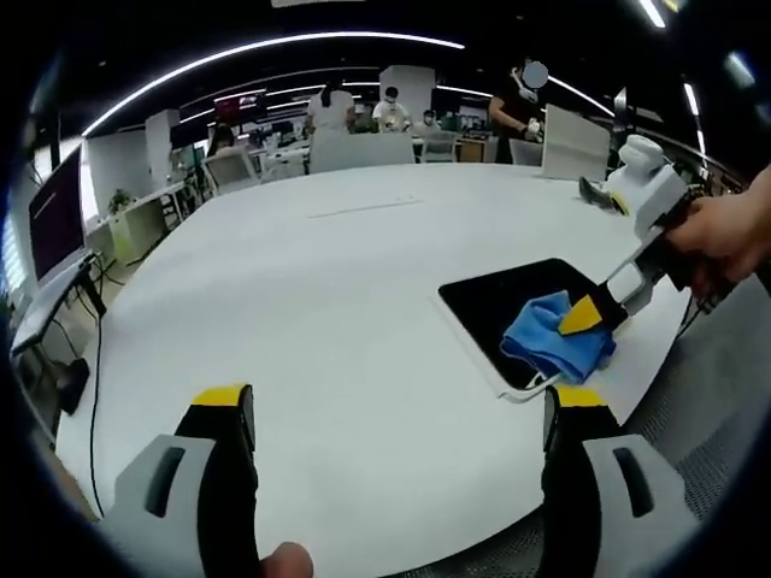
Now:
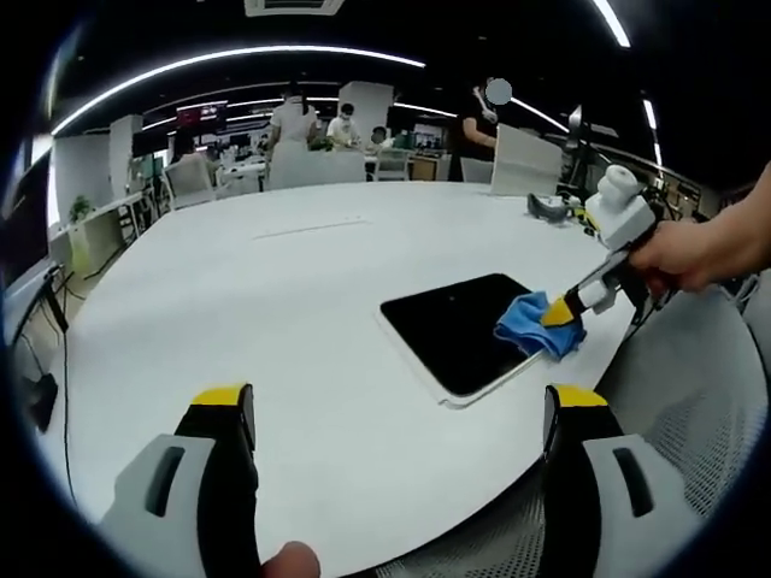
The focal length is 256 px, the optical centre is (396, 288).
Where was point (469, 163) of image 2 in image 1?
[518, 145]
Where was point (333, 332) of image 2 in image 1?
[387, 316]
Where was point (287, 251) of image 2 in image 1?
[337, 231]
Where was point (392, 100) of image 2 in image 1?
[434, 83]
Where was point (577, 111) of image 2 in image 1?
[622, 94]
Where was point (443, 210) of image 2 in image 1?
[496, 192]
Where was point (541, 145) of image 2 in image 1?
[590, 127]
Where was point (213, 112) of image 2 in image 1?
[253, 101]
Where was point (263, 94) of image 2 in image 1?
[303, 81]
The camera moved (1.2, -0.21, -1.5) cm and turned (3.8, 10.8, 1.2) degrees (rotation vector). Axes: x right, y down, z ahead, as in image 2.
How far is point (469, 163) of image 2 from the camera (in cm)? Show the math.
In image 1: (518, 145)
Lens distortion: too large to triangulate
Depth by eye ~ 147.1 cm
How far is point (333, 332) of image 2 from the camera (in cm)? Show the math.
In image 1: (387, 316)
Lens distortion: small
Corrected for the turn = (387, 316) rotated by (-3.8, -10.8, -1.2) degrees = (338, 335)
Parallax in x = 338 - 333 = 5 px, too small to triangulate
Depth by eye ~ 28.9 cm
